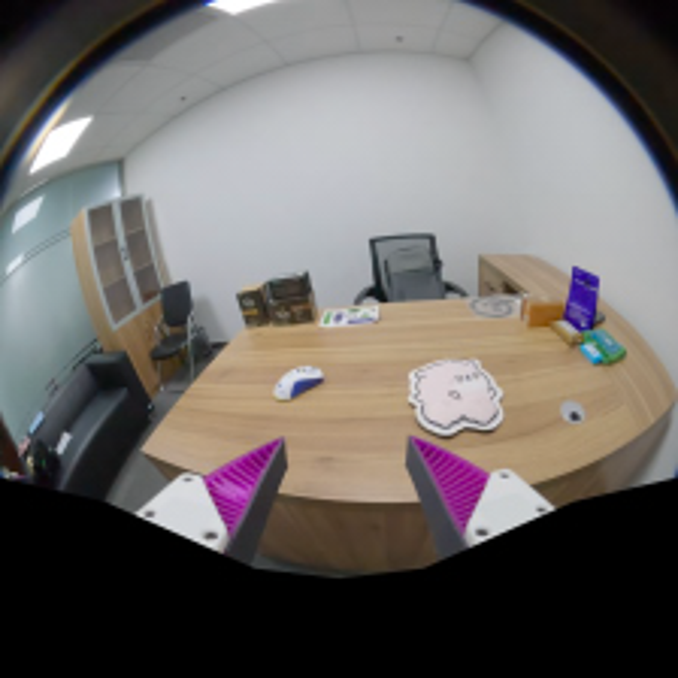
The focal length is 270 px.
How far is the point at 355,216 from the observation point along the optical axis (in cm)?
186.9

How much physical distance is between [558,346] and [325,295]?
6.188 ft

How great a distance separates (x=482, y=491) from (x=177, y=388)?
2.844 m

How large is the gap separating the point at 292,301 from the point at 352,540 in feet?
2.473

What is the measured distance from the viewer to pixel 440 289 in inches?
55.72

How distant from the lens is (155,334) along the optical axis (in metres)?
2.349

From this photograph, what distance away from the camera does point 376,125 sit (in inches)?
57.04

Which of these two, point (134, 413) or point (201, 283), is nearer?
point (134, 413)

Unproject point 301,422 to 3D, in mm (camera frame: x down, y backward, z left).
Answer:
(168, -508, 77)

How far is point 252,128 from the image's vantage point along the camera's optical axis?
1.594 meters

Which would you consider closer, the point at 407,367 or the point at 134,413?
the point at 407,367

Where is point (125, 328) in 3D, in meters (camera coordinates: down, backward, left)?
(-0.095, -1.921, 2.068)

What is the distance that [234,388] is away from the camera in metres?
0.644

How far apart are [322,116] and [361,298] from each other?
58.67 inches

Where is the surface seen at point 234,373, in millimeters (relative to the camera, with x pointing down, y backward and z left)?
(101, -713, 300)

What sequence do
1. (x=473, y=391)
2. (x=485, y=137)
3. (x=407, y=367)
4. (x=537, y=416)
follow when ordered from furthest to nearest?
(x=485, y=137)
(x=407, y=367)
(x=473, y=391)
(x=537, y=416)

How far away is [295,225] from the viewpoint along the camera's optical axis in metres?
2.001

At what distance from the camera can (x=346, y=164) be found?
1676 mm

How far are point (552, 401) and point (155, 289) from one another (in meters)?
3.220

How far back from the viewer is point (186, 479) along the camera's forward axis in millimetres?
88

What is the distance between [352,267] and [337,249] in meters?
0.190

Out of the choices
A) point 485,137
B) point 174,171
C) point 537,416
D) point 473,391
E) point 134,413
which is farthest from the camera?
point 174,171
